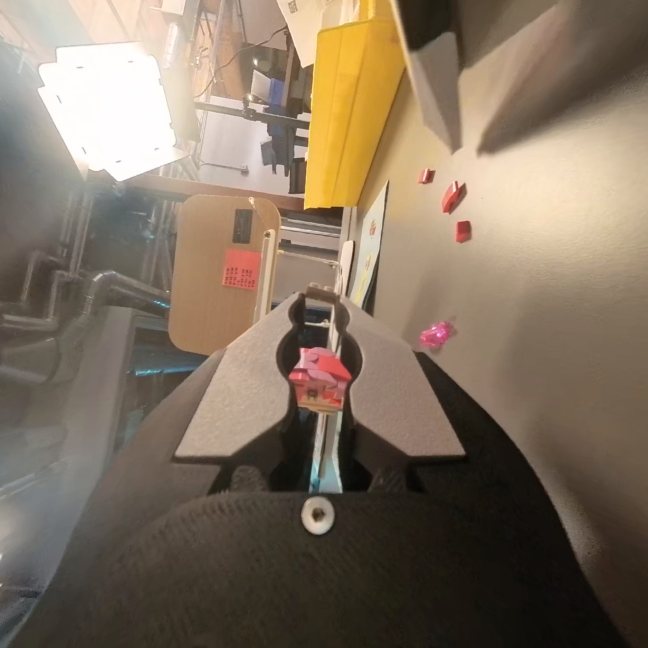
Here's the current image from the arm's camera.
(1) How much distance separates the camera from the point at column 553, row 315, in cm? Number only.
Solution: 9
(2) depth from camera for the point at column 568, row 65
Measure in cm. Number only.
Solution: 10
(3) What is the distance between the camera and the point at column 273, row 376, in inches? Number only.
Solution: 3
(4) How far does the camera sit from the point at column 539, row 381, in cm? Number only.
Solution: 9
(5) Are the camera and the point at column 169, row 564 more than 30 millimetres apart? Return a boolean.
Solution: True
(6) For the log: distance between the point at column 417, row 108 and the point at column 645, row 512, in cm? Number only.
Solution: 31
